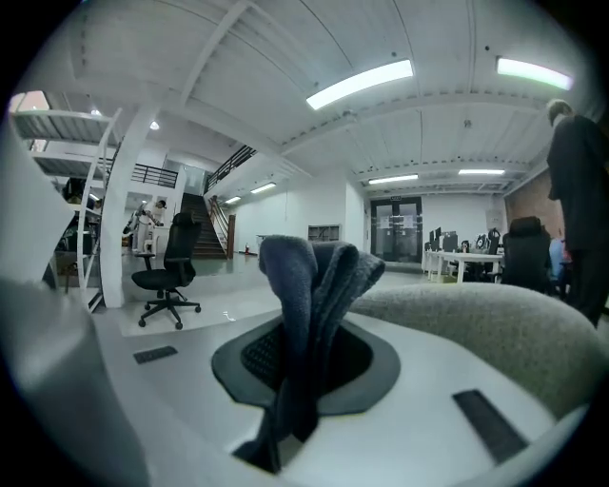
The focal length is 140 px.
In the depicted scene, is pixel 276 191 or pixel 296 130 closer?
pixel 296 130

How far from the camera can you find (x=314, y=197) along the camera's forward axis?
3.665 metres

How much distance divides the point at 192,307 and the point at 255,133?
2.945 metres

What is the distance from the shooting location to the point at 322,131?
2.093 metres

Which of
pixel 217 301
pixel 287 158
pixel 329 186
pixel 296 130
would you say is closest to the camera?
pixel 217 301

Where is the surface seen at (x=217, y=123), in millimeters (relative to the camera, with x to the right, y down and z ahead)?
(-1481, -1894, 1695)

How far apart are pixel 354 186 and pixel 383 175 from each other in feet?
2.706

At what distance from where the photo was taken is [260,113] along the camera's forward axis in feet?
5.935

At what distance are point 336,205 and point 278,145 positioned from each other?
1860mm

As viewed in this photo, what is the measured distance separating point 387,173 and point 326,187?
5.477 ft

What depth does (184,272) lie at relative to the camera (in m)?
1.079

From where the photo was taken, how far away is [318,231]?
3.473 m

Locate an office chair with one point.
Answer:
[171, 266]

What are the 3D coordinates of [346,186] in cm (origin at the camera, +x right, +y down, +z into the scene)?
(88.7, -128.2, 325.6)

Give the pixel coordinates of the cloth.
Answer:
(309, 304)

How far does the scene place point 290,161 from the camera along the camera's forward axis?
299.5 centimetres

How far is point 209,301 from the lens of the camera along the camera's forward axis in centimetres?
155.7

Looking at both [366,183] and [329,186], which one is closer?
[329,186]

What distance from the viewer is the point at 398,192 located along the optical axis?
4129mm
